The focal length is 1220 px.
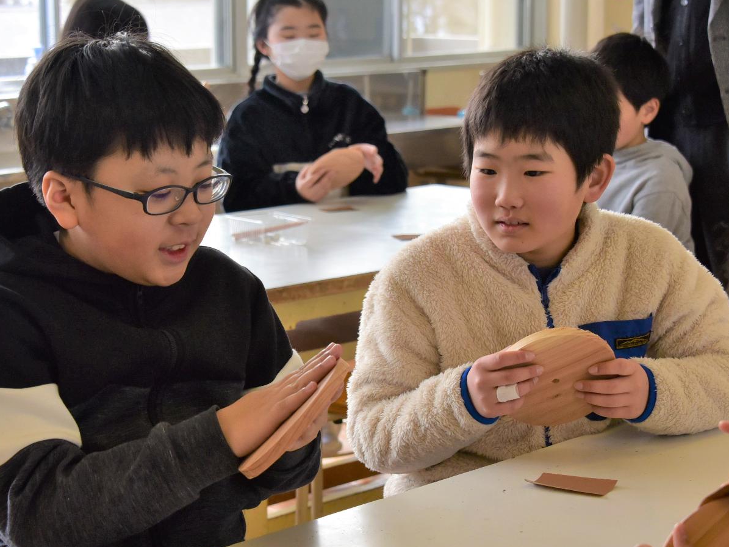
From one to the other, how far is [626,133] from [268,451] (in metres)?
1.95

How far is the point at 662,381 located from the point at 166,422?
2.11 ft

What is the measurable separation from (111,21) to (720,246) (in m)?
1.71

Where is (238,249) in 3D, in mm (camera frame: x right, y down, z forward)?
(-300, -57, 2923)

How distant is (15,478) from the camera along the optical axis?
1243 millimetres

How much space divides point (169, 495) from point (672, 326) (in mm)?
861

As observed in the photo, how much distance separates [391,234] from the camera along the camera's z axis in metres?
3.16

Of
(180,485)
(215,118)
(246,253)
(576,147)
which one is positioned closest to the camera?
(180,485)

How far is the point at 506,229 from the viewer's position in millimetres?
1741

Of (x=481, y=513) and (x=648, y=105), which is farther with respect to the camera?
(x=648, y=105)

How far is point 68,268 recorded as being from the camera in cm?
141

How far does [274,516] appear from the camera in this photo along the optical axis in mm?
2988

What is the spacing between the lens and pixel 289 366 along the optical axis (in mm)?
1587

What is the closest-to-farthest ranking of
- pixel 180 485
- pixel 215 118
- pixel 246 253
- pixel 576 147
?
pixel 180 485, pixel 215 118, pixel 576 147, pixel 246 253

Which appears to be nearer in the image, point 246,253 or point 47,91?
point 47,91

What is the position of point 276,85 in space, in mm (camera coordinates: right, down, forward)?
(-282, -602, 3946)

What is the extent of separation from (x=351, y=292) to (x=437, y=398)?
44.2 inches

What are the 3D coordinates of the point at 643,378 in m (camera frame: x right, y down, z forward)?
(0.36, 0.13, 1.57)

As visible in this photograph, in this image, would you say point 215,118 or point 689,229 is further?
point 689,229

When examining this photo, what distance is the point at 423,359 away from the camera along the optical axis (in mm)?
1735

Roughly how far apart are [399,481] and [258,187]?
210cm

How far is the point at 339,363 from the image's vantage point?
1.25m

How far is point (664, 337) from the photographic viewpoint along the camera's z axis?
1.79 meters
